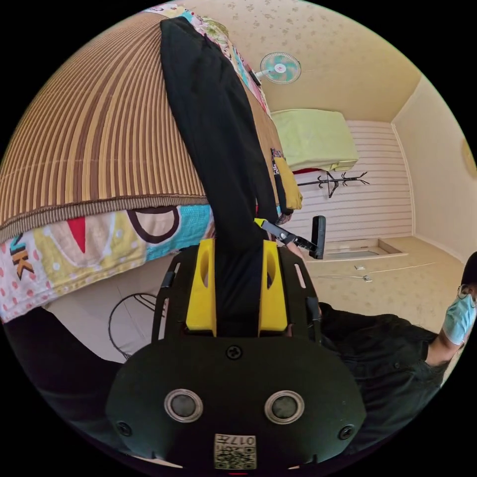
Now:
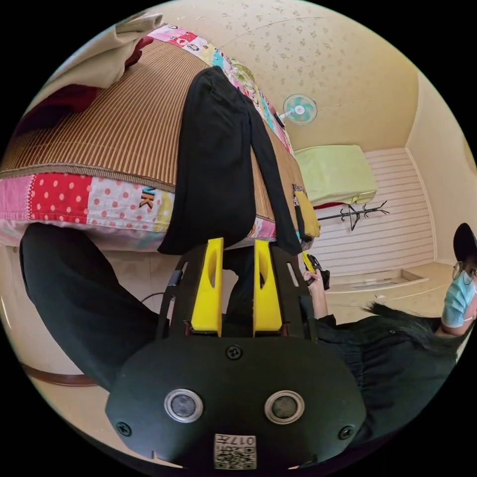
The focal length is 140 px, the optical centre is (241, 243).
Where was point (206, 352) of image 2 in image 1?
on the gripper
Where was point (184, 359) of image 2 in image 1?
on the gripper
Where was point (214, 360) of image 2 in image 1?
on the gripper
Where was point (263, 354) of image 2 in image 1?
on the gripper
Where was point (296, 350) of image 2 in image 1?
on the gripper
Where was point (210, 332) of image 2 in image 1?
on the gripper
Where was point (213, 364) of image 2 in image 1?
on the gripper
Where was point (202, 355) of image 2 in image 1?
on the gripper
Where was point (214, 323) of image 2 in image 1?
on the gripper
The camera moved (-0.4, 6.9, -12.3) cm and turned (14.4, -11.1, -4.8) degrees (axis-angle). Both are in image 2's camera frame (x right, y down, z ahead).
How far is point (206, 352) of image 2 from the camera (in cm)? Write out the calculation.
In image 1: it moves with the camera, so can't triangulate
Depth ≈ 4.5 cm
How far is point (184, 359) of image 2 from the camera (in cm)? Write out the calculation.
In image 1: it moves with the camera, so can't triangulate
Depth ≈ 4.1 cm
